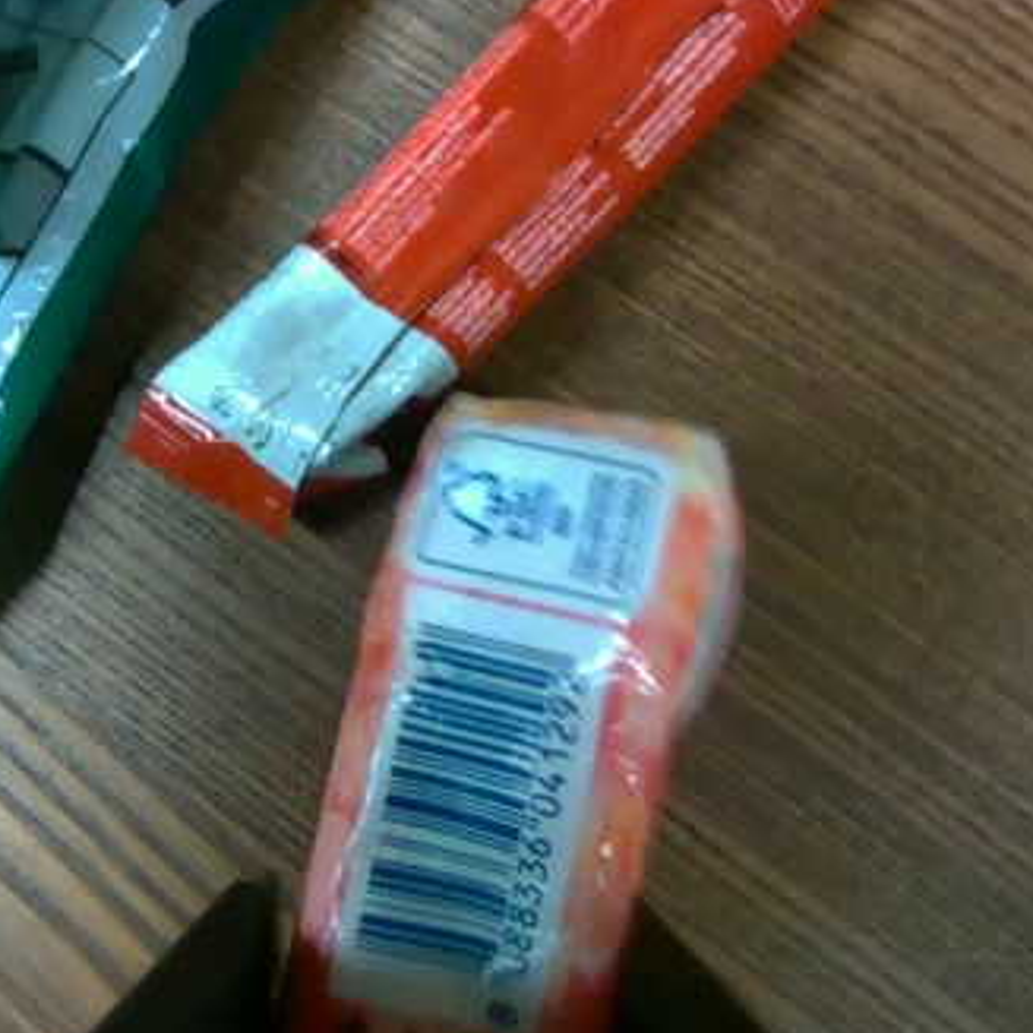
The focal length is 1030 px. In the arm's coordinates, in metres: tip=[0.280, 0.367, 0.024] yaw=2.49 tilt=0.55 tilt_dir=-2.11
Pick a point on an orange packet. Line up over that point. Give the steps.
Orange packet: pixel (551, 608)
Going straight down, the gripper lands at: (429, 929)
Error right in the image ≈ 0.011 m
Error up in the image ≈ 0.028 m
Image right, in the arm's axes = (cos(yaw), sin(yaw)) = (cos(2.49), sin(2.49)) = (-0.795, 0.606)
Image up, in the arm's axes = (-sin(yaw), cos(yaw)) = (-0.606, -0.795)
Move = error right × image right + error up × image up = 0.011 × (-0.795, 0.606) + 0.028 × (-0.606, -0.795) = (-0.026, -0.016) m
Target = tip + move = (0.280, 0.367) + (-0.026, -0.016) = (0.254, 0.351) m
Length of the move = √((-0.026)² + (-0.016)²) = 0.031 m
Lined up before moving (within 0.02 m)? 0.031 ≥ 0.02, so no
